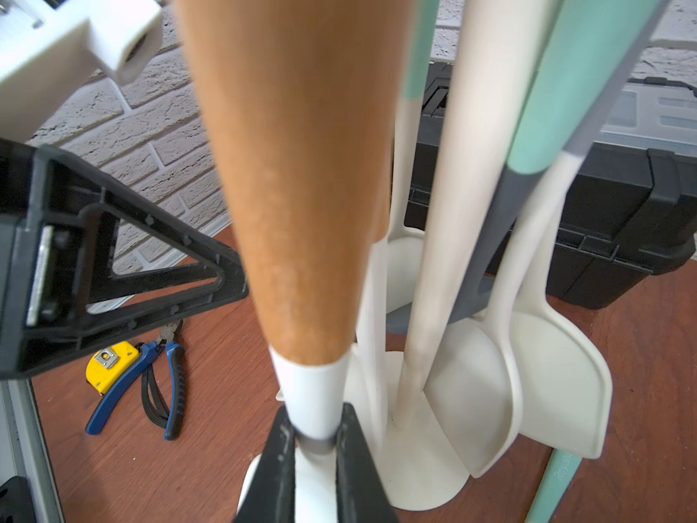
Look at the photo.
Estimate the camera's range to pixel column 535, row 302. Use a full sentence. The z-distance from the camera to pixel column 535, row 302 is 178 mm.
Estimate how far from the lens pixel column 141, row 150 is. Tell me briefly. The depth of pixel column 141, row 150 is 431 mm.
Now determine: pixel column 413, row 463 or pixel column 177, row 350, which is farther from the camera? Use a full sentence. When pixel column 413, row 463 and pixel column 177, row 350 are compared by camera distance, the farther is pixel column 177, row 350.
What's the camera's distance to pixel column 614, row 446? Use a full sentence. Pixel column 614, row 446 lies at roughly 308 mm from the camera.
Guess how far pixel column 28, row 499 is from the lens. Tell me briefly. Pixel column 28, row 499 sits 276 mm from the camera.
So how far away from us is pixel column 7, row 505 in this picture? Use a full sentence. Seen from the camera, pixel column 7, row 505 lies at a depth of 271 mm.
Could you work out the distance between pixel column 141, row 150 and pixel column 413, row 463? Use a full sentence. The real-world distance between pixel column 141, row 150 and pixel column 413, row 463 is approximately 539 mm.
